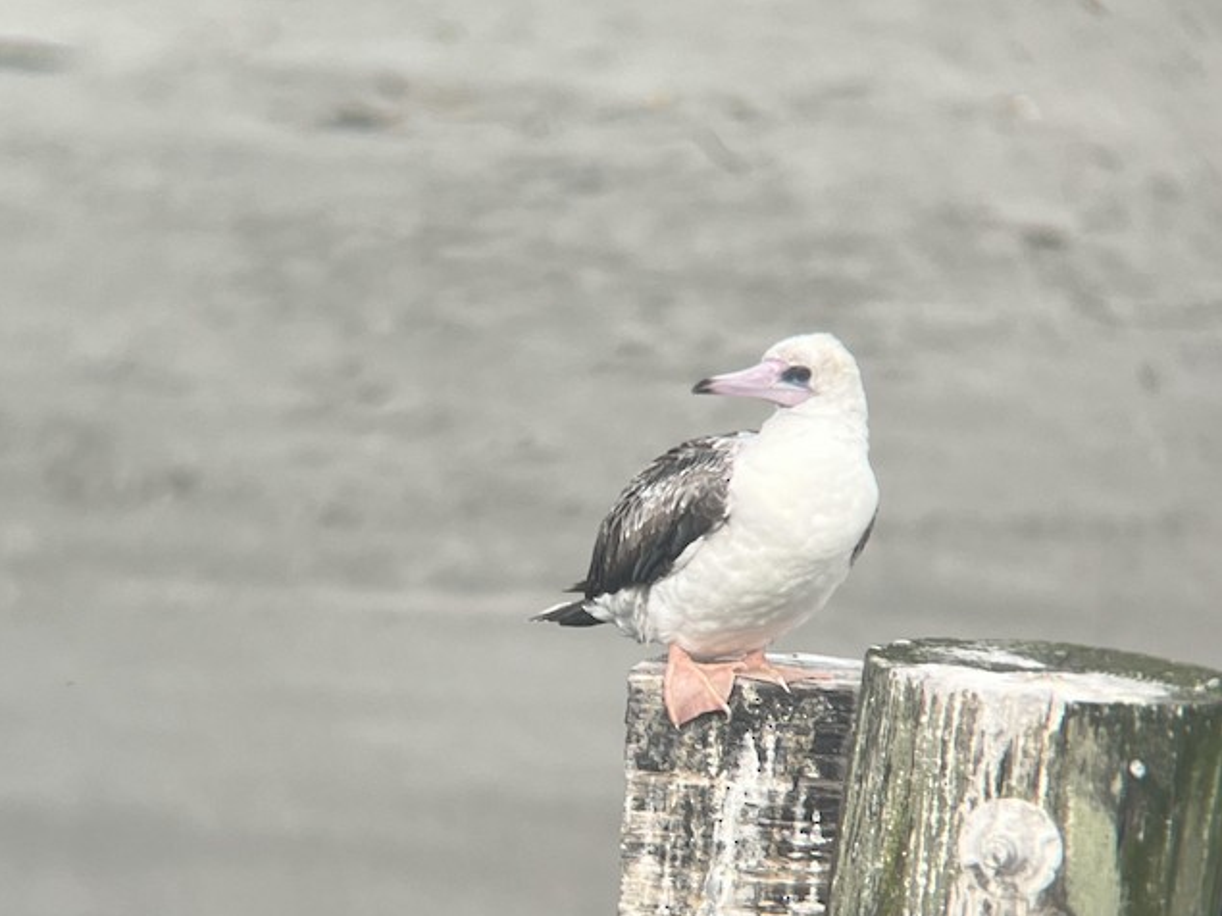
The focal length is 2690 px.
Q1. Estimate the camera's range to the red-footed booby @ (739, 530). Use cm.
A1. 258.7

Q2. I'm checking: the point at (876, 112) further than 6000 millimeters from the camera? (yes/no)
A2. No.

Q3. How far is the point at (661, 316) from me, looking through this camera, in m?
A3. 3.290

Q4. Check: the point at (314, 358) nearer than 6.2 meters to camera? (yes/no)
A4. Yes.

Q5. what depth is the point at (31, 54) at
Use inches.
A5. 125.9

